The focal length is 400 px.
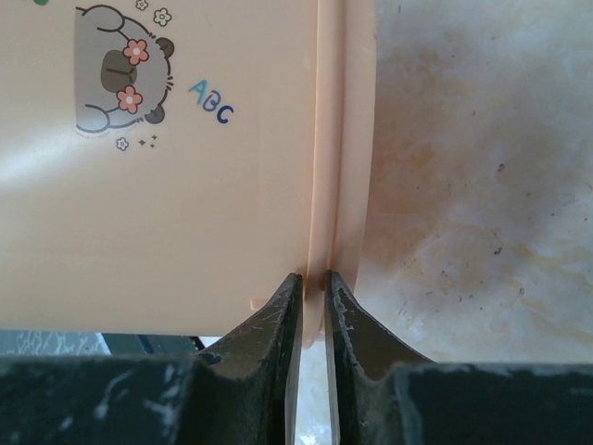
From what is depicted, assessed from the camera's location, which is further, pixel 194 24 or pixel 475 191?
pixel 475 191

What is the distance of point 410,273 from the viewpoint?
0.29m

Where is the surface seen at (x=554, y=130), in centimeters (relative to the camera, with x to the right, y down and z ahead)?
(16.6, -5.9, 24.5)

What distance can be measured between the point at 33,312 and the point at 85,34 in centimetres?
11.3

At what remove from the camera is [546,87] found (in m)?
0.25

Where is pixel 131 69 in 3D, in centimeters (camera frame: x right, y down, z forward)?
(-6.1, -5.7, 15.2)

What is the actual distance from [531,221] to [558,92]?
0.09m

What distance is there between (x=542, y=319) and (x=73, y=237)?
0.850 ft

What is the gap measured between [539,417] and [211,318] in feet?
0.48

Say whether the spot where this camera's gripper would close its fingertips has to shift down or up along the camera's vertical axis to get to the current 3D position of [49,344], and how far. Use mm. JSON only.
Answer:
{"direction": "down", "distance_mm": 152}

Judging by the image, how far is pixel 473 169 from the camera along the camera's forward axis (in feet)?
0.89

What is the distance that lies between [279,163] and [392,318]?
19.8cm

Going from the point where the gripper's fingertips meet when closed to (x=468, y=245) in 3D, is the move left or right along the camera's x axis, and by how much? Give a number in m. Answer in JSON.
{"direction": "right", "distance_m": 0.113}

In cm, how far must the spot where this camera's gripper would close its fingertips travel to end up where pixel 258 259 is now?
2.2

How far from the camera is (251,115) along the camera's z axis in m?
0.14

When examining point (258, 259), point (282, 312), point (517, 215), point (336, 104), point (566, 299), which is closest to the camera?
point (282, 312)

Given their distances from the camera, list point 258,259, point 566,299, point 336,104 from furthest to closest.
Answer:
1. point 566,299
2. point 258,259
3. point 336,104

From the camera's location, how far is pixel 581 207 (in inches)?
9.15

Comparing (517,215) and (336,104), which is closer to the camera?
(336,104)

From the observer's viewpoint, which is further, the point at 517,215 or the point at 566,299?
the point at 517,215

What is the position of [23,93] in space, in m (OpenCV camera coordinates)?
(-0.101, -0.048, 0.154)

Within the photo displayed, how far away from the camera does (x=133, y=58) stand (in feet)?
0.50

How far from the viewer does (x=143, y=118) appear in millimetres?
153

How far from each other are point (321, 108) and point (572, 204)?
0.642 feet

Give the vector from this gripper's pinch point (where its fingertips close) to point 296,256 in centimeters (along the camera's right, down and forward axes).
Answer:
(-0.6, -0.9, -0.4)

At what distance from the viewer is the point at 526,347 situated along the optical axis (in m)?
0.24

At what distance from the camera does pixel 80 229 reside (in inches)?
6.32
